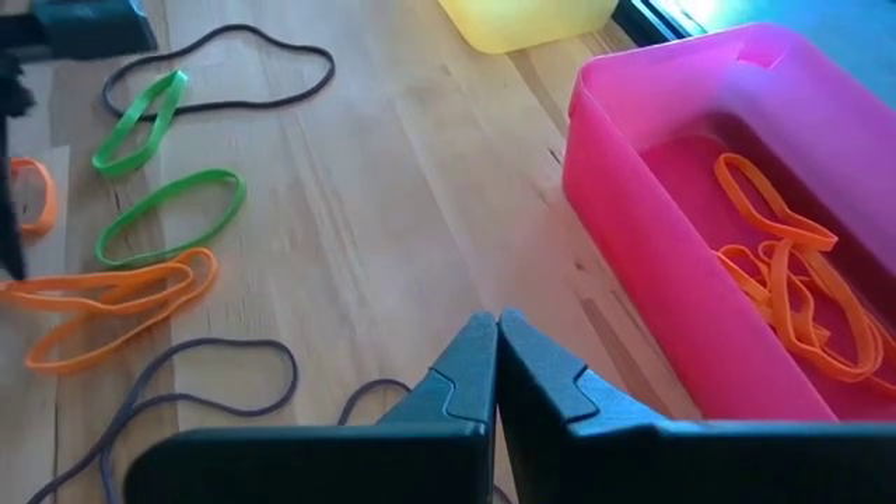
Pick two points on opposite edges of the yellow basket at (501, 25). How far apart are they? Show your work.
Actual span ≈ 10.2 cm
Edges: (458, 27), (599, 27)
Span in the image = 599 − 458 = 141 px
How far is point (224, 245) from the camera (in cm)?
22.0
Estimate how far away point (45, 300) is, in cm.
19.3
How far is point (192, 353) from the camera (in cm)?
19.2
